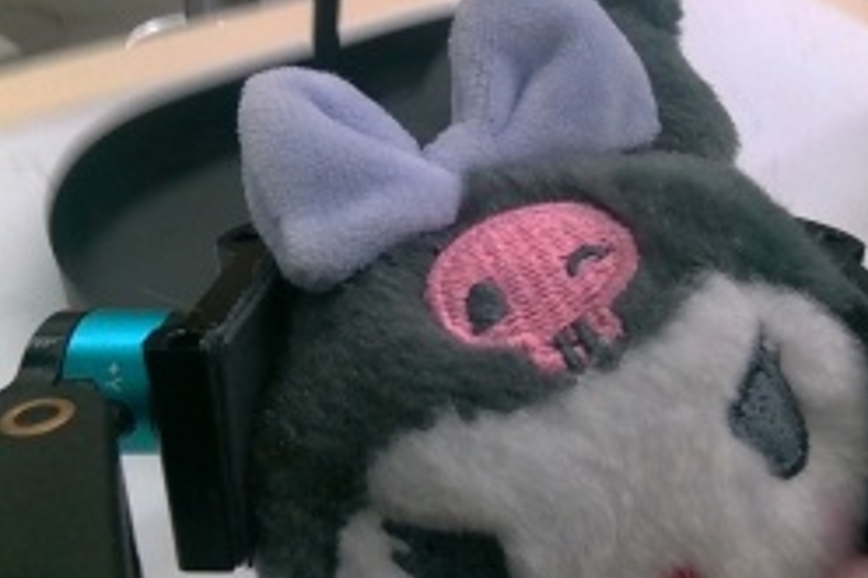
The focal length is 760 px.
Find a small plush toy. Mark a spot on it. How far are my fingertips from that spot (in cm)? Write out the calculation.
Where the fingertips would meet: pixel (527, 309), depth: about 11.4 cm
Small plush toy: pixel (568, 471), depth: about 7.1 cm
Ahead = object depth - fingertip depth = 7.1 - 11.4 = -4.3 cm
Right of the fingertips: about 0.0 cm
Down from the fingertips: about 1.2 cm
Total distance = sqrt(ahead^2 + right^2 + down^2) = sqrt((-4.3)^2 + 0.0^2 + 1.2^2) = 4.5 cm
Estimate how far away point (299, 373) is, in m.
0.084
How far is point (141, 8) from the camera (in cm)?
161.2
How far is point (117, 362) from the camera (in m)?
0.083
